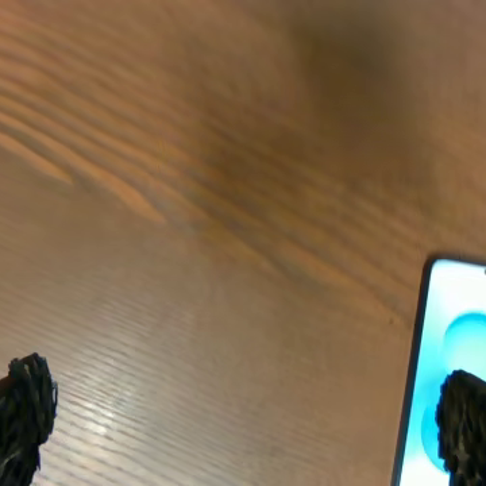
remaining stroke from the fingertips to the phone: 159 millimeters
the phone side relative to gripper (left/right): right
